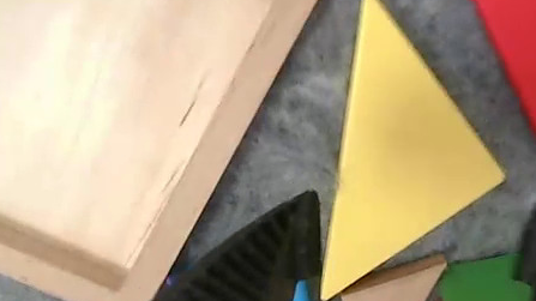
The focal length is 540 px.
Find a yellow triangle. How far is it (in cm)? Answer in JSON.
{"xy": [416, 164], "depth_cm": 15.8}
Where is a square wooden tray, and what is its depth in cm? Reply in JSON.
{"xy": [137, 17], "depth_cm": 14.8}
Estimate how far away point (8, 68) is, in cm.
15.1
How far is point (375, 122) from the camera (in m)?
0.15
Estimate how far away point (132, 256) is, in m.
0.17
